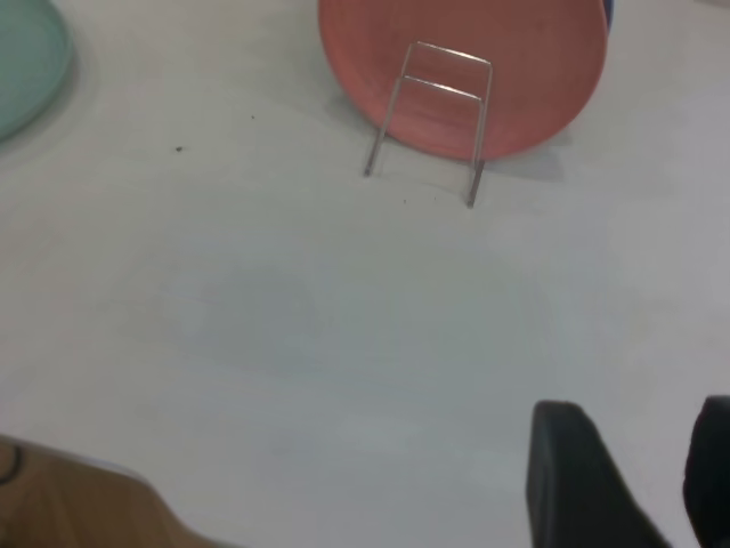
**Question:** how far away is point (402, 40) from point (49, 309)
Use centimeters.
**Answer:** 31.8

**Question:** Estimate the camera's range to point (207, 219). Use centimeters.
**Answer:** 51.4

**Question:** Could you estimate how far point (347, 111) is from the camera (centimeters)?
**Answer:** 58.1

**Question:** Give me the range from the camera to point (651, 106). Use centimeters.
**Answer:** 60.8

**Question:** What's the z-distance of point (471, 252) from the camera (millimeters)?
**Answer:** 516

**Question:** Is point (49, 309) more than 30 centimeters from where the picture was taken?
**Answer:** Yep

